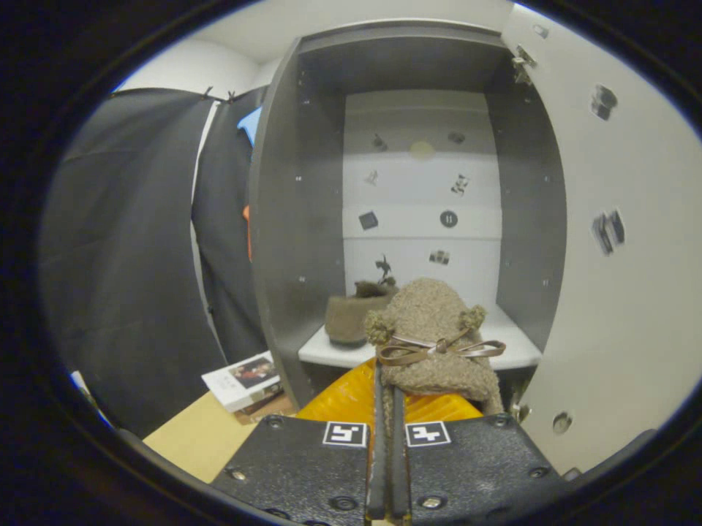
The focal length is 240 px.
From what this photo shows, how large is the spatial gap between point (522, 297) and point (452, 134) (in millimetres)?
403

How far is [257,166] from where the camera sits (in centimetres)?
25.0

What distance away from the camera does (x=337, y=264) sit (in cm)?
47.7

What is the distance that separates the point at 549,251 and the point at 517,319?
15.6cm

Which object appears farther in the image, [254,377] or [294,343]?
[254,377]

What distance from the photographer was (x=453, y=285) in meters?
0.453

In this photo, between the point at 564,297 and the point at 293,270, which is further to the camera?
the point at 293,270

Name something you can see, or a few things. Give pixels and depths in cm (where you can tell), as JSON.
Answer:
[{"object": "cabinet door", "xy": [633, 256]}, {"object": "book", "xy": [242, 380], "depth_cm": 49.9}, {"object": "shoe cabinet", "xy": [289, 219], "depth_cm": 32.2}, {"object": "tan counter", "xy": [198, 438]}, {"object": "white shelf", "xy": [512, 343], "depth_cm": 25.9}]

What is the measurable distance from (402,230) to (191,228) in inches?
33.25

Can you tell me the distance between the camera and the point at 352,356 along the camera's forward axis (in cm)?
29.5

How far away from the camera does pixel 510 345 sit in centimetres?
25.7

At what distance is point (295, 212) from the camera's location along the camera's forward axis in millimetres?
334

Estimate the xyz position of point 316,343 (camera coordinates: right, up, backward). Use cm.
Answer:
(-5.7, -14.3, -34.7)

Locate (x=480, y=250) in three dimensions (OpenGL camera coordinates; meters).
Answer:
(0.261, 0.029, -0.426)

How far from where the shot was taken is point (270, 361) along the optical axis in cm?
60.1

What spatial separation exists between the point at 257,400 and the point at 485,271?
2.120ft

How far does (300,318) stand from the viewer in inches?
13.87

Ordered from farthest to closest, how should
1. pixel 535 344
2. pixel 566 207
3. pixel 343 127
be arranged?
pixel 343 127, pixel 535 344, pixel 566 207
